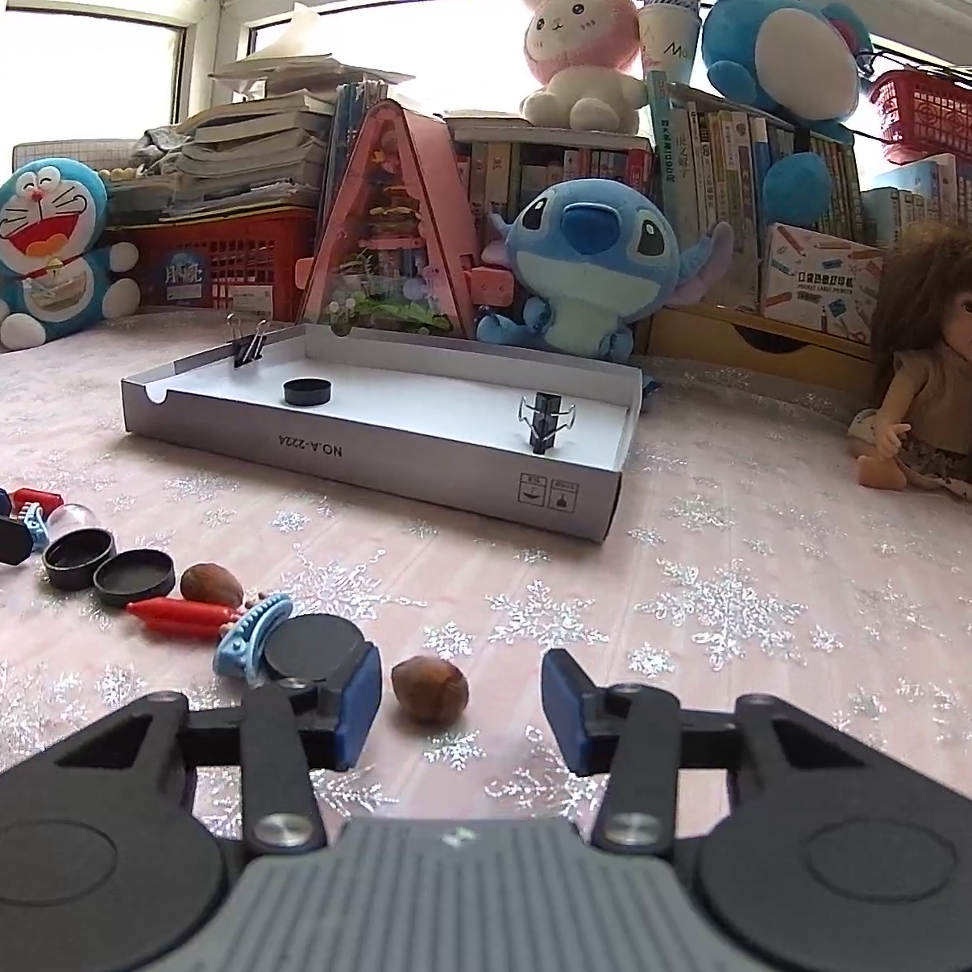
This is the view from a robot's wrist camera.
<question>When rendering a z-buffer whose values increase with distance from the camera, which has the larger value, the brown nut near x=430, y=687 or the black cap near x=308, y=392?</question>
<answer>The black cap</answer>
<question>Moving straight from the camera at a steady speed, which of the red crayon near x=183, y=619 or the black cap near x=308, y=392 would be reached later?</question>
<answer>The black cap</answer>
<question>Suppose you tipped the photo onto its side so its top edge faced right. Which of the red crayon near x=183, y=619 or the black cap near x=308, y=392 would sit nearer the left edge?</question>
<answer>The red crayon</answer>
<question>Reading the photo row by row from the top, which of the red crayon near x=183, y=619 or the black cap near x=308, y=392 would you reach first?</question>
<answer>The black cap</answer>
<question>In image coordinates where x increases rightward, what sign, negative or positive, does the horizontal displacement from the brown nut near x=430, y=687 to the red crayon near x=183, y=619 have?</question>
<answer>Negative</answer>
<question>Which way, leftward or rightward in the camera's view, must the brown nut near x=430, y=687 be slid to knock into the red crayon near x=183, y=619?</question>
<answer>Leftward</answer>
